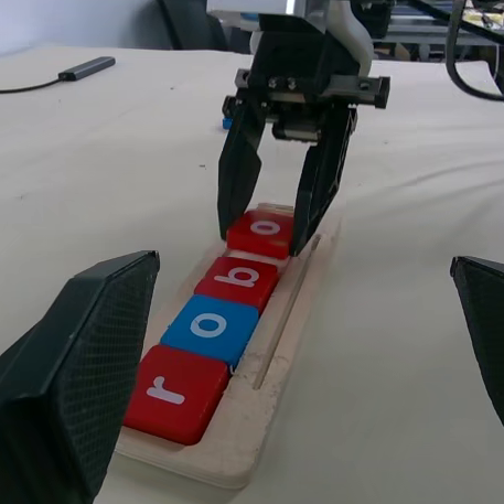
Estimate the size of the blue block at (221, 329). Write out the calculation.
True size: about 3.3 cm
Endpoints: (178, 315), (248, 339)
Apparent size = sqrt((248 - 178)^2 + (339 - 315)^2) = 74 px
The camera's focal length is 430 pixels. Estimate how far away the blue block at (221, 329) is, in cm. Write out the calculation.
Distance = focal length * true size / apparent size = 430 * 3.3 / 74 = 19.2 cm
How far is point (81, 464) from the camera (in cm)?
6.4
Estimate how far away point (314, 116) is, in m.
0.219
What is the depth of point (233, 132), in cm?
22.5
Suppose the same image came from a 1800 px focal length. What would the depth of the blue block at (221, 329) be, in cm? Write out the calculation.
Distance = focal length * true size / apparent size = 1800 * 3.3 / 74 = 80.3 cm
